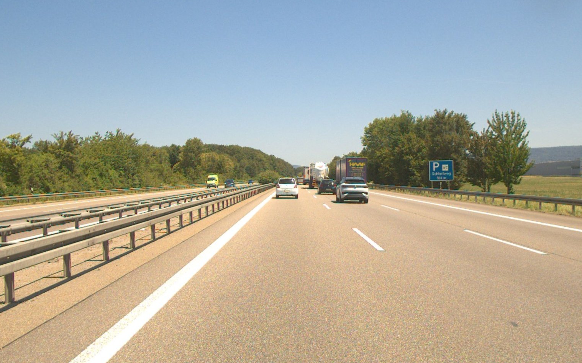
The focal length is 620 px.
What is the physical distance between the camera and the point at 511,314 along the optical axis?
7078mm

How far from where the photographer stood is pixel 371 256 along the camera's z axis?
40.1ft

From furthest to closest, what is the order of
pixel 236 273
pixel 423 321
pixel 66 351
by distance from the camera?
1. pixel 236 273
2. pixel 423 321
3. pixel 66 351

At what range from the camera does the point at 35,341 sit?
5.91 m

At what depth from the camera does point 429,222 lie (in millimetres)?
22039

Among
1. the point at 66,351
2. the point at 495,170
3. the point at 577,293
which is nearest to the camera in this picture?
the point at 66,351

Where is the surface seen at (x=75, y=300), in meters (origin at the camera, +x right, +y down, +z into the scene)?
(-2.69, 1.42, 7.81)

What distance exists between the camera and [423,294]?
8.31 meters

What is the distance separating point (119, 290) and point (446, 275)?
5.04 m

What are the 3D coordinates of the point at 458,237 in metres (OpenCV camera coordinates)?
(4.55, 1.44, 16.70)

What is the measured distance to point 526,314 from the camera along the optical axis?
282 inches

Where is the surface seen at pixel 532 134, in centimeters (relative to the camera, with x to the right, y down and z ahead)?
(2162, -400, 5496)

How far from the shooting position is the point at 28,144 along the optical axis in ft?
195

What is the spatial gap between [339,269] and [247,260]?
199 cm

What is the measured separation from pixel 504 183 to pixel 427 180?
19.8 meters

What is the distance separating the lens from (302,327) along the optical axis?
6.41 m

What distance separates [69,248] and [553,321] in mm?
6273

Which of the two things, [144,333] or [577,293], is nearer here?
[144,333]

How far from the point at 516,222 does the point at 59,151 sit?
58.9m

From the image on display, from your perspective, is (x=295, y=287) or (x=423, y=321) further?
(x=295, y=287)

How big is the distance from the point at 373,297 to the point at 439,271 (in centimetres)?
276

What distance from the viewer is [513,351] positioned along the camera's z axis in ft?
17.7

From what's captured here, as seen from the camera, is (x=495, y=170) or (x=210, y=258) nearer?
(x=210, y=258)
